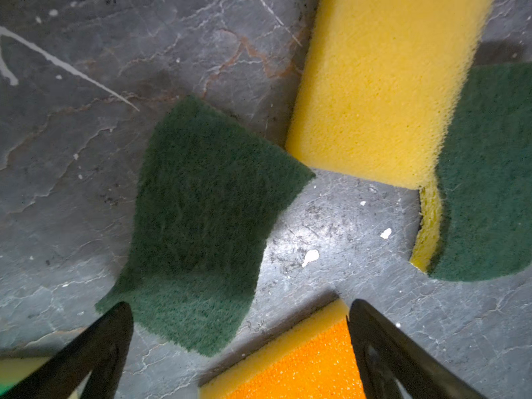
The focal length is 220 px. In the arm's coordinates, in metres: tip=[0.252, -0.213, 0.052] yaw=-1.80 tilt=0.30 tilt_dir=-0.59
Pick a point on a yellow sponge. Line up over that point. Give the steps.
Yellow sponge: pixel (305, 364)
Spot straight below the gripper: (235, 290)
Offset right in the image ≈ 0.043 m
Offset up in the image ≈ -0.055 m
Image right, in the arm's axes = (cos(yaw), sin(yaw)) = (cos(-1.80), sin(-1.80)) = (-0.227, -0.974)
Image up, in the arm's axes = (-sin(yaw), cos(yaw)) = (0.974, -0.227)
Move = offset right × image right + offset up × image up = 0.043 × (-0.227, -0.974) + (-0.055) × (0.974, -0.227) = (-0.063, -0.029) m
Goal = tip + move = (0.252, -0.213) + (-0.063, -0.029) = (0.189, -0.242) m
Length of the move = √((-0.063)² + (-0.029)²) = 0.069 m
Lined up before the move (within 0.02 m)? 0.069 ≥ 0.02, so no
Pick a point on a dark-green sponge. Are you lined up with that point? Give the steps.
Dark-green sponge: pixel (499, 153)
Spot straight below the gripper: (235, 290)
Offset right in the image ≈ 0.136 m
Offset up in the image ≈ 0.064 m
Image right, in the arm's axes = (cos(yaw), sin(yaw)) = (cos(-1.80), sin(-1.80)) = (-0.227, -0.974)
Image up, in the arm's axes = (-sin(yaw), cos(yaw)) = (0.974, -0.227)
Move = offset right × image right + offset up × image up = 0.136 × (-0.227, -0.974) + 0.064 × (0.974, -0.227) = (0.031, -0.147) m
Goal = tip + move = (0.252, -0.213) + (0.031, -0.147) = (0.283, -0.360) m
Length of the move = √(0.031² + (-0.147)²) = 0.150 m
Lined up (within 0.02 m)? 0.150 ≥ 0.02, so no
